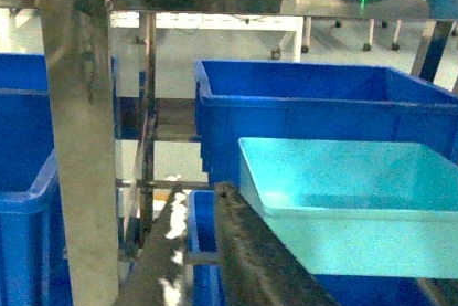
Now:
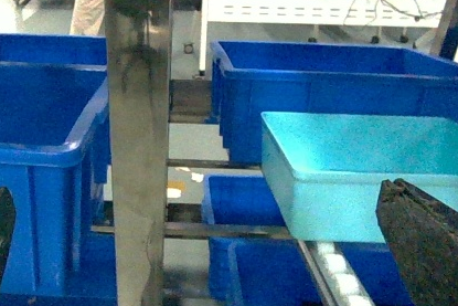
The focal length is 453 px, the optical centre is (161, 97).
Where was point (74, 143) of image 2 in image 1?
[40, 188]
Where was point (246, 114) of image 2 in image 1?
[225, 139]
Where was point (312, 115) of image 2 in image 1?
[290, 141]
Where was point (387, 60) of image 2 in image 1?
[370, 79]
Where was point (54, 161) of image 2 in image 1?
[19, 209]
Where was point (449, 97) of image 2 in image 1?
[425, 123]
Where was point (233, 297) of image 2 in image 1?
out of view
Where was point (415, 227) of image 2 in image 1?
on the gripper
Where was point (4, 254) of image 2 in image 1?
on the gripper
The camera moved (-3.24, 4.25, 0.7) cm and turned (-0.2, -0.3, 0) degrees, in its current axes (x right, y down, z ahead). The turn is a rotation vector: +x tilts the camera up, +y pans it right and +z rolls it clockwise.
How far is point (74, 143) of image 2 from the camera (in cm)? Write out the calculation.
Match in image 1: (40, 188)
Lens distortion: small
With the camera's turn undone = (40, 188) rotated by (0.2, 0.3, 0) degrees = (43, 186)
Disparity in y = 186 - 143 = 43 px
Pixels from centre = 186 - 97 = 89 px
Depth = (focal length * move down - pixels from centre * move ahead) / disparity = (453 * 4.25 - 89 * 0.7) / 43 = (1925.25 - 62.3) / 43 = 1862.95 / 43 = 43.3 cm
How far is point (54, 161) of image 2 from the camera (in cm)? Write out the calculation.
Match in image 1: (19, 209)
Lens distortion: small
With the camera's turn undone = (19, 209) rotated by (0.2, 0.3, 0) degrees = (22, 207)
Disparity in y = 207 - 161 = 46 px
Pixels from centre = 207 - 97 = 110 px
Depth = (focal length * move down - pixels from centre * move ahead) / disparity = (453 * 4.25 - 110 * 0.7) / 46 = (1925.25 - 77) / 46 = 1848.25 / 46 = 40.2 cm
